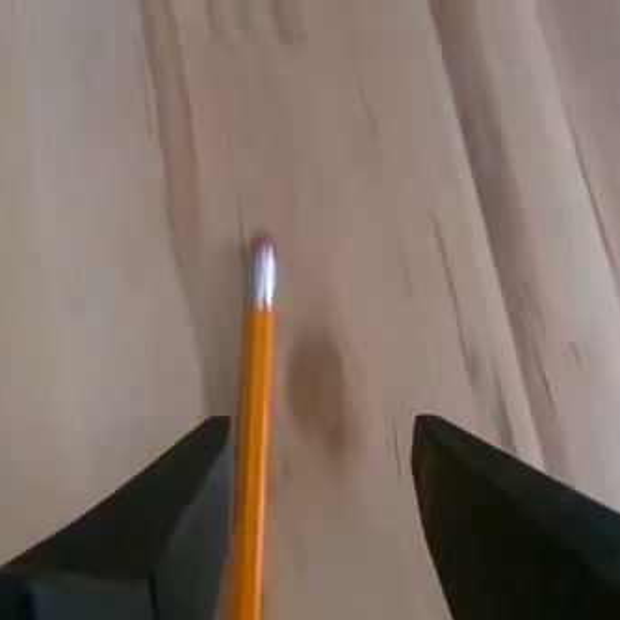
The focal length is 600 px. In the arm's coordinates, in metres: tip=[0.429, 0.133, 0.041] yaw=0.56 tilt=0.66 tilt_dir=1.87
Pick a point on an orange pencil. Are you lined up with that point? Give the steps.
Orange pencil: pixel (255, 372)
Going straight down, the gripper lands at: (280, 454)
Offset right in the picture ≈ -0.007 m
Offset up in the picture ≈ 0.021 m
Picture right, in the arm's axes = (cos(yaw), sin(yaw)) = (cos(0.56), sin(0.56)) = (0.847, 0.531)
Picture up, in the arm's axes = (-sin(yaw), cos(yaw)) = (-0.531, 0.847)
Move = offset right · picture right + offset up · picture up = -0.007 · (0.847, 0.531) + 0.021 · (-0.531, 0.847) = (-0.017, 0.014) m
Target = tip + move = (0.429, 0.133) + (-0.017, 0.014) = (0.412, 0.147) m
Length of the move = √((-0.017)² + 0.014²) = 0.022 m
Lined up (within 0.02 m)? 0.022 ≥ 0.02, so no
